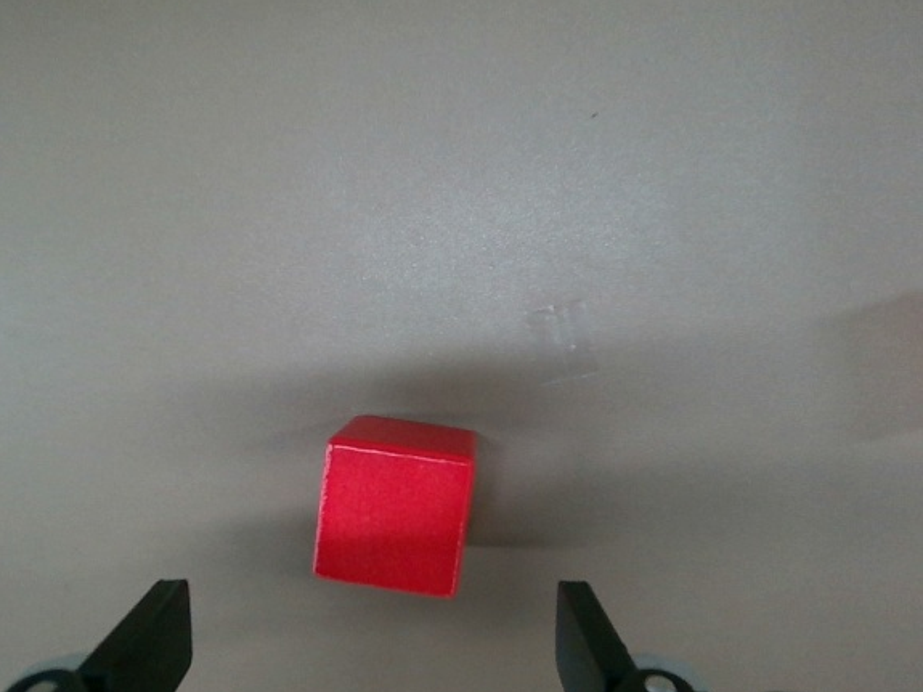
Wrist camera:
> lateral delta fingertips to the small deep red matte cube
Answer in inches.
Estimate: 0.2 in right.
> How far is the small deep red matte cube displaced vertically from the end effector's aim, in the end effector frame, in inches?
Moving 0.6 in up aligns it.
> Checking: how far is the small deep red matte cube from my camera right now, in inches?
Approximately 8.1 in.
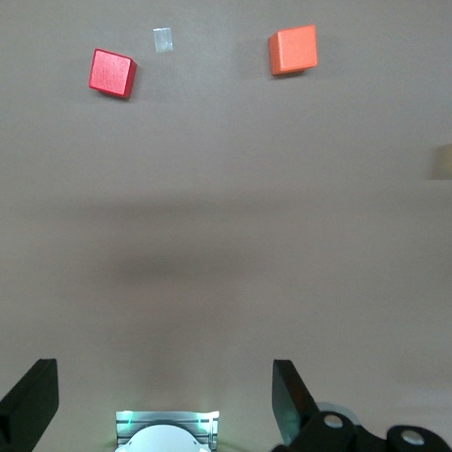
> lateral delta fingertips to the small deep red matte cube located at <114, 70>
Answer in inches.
Estimate: 3.5 in left.
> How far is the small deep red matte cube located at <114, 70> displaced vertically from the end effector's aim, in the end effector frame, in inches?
Moving 9.6 in up aligns it.
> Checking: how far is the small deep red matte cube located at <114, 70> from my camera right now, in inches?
Approximately 18.7 in.
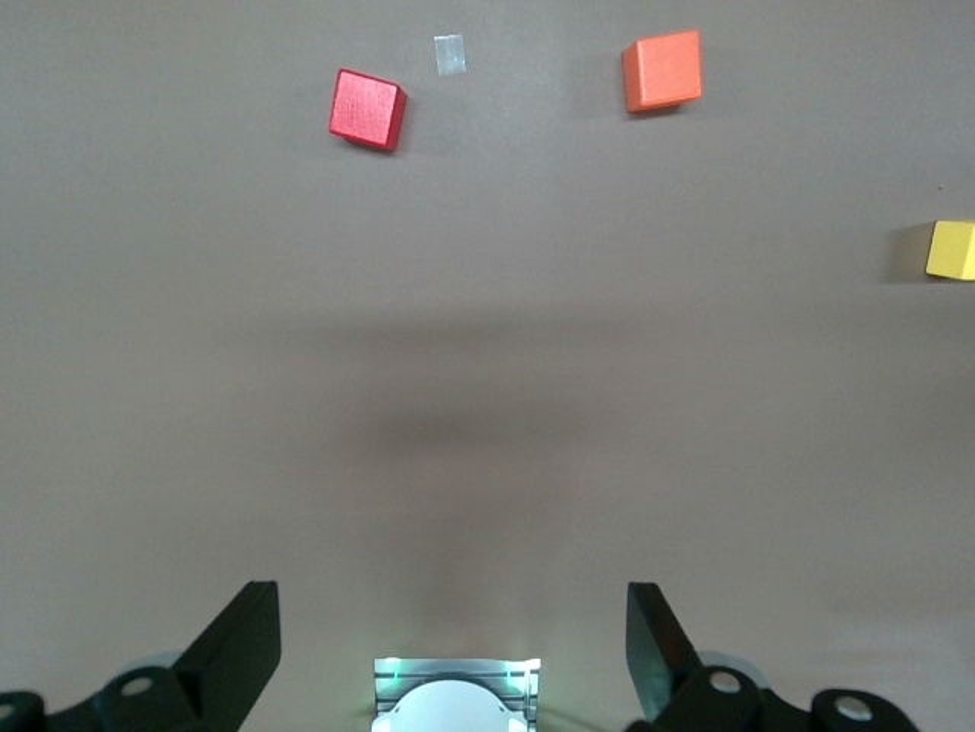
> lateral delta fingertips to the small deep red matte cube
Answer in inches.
Estimate: 3.5 in left.
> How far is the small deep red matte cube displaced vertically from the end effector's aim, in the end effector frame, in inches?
Moving 9.8 in up aligns it.
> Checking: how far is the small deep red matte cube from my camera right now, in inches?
Approximately 18.5 in.
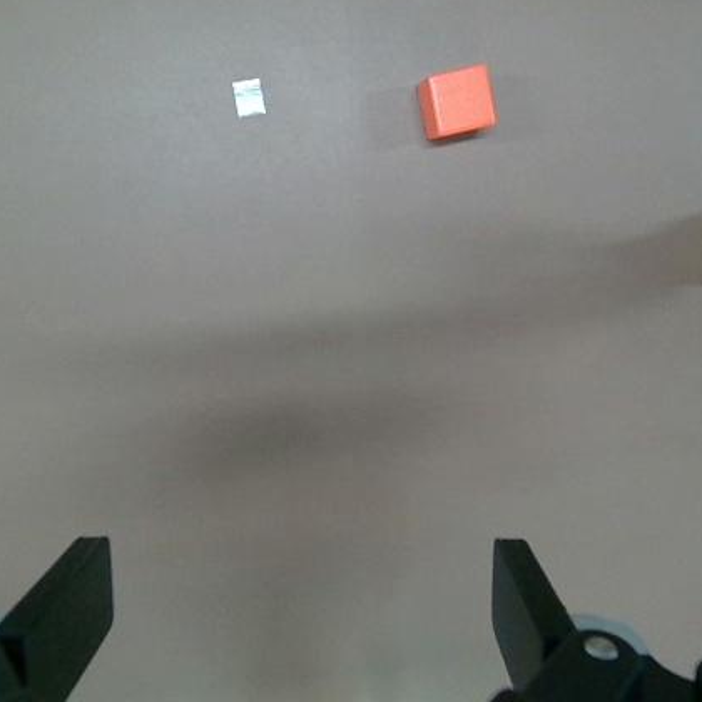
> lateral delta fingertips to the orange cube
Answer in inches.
Estimate: 4.0 in right.
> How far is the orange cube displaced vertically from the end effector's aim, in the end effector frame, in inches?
Moving 8.0 in up aligns it.
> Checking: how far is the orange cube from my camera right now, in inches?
Approximately 20.9 in.
